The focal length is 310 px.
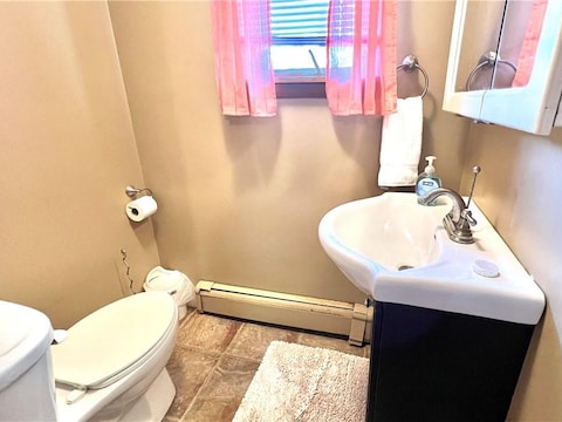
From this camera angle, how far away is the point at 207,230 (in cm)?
169

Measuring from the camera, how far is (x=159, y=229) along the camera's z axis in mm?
1773

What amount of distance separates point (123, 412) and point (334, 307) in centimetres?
96

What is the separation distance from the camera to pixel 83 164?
135 centimetres

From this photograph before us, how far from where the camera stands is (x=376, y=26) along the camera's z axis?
1049 mm

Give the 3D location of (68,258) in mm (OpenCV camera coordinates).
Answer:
(-844, 191, 1318)

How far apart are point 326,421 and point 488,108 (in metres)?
1.23

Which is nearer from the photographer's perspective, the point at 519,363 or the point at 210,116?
the point at 519,363

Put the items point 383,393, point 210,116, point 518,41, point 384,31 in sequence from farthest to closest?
point 210,116 > point 384,31 > point 383,393 > point 518,41

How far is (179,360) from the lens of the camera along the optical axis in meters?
1.56

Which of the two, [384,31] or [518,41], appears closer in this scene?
[518,41]

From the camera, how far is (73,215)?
1.32 m

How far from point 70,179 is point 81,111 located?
0.28 meters

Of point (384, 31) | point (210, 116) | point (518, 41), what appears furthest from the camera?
point (210, 116)

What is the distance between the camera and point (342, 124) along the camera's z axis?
1294 mm

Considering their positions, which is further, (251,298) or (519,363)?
(251,298)

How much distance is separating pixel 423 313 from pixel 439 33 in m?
1.01

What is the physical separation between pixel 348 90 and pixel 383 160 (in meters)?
0.30

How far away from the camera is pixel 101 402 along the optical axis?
0.99 metres

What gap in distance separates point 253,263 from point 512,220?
3.92 feet

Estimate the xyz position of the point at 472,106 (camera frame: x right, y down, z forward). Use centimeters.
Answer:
(47, -26, 71)

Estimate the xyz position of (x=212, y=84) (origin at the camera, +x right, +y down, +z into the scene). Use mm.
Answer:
(-294, -555, 1388)

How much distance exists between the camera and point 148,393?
4.24 ft
